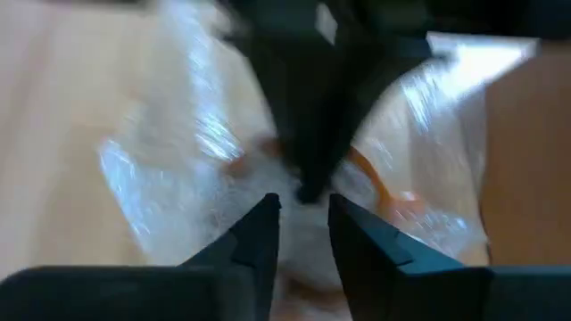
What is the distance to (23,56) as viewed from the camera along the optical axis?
7.99 inches

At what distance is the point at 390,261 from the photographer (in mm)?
60

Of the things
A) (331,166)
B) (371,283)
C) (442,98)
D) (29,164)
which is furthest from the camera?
(442,98)

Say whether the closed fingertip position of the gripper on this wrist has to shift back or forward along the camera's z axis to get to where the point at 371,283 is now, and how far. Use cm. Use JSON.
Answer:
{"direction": "back", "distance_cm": 4.0}

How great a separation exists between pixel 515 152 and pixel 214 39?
0.245 m

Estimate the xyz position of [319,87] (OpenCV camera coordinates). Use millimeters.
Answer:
(10, -21, 84)

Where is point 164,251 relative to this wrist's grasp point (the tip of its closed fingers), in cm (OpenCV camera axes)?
(-8.9, 4.0, 7.9)

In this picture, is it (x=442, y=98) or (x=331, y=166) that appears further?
(x=442, y=98)

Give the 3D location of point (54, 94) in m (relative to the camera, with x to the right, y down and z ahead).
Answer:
(-0.161, -0.047, 0.201)

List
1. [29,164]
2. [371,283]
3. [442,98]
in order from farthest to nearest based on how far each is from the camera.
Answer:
[442,98] → [29,164] → [371,283]

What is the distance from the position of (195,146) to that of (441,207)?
19.6 cm

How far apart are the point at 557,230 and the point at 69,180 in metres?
0.317

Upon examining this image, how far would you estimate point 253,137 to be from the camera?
214 millimetres

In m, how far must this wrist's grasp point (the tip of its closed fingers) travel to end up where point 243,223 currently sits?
0.038

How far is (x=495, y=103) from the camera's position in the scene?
24.1 cm

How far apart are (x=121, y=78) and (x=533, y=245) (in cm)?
31.3

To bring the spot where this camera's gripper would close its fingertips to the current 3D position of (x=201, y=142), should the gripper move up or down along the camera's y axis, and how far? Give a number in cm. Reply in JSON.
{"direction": "up", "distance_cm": 3.3}

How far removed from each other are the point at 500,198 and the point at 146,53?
0.292m

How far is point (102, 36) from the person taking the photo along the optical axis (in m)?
0.216

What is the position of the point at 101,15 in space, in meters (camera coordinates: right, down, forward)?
(-0.140, -0.112, 0.219)

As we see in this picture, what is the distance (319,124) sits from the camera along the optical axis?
9.2cm

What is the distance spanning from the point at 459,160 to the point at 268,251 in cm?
22.8

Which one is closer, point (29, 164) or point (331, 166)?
point (331, 166)

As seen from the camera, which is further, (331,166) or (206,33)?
(206,33)

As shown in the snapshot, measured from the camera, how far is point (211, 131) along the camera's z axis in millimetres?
212

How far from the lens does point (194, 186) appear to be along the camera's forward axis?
0.201 meters

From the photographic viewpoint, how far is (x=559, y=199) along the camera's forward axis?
0.180 m
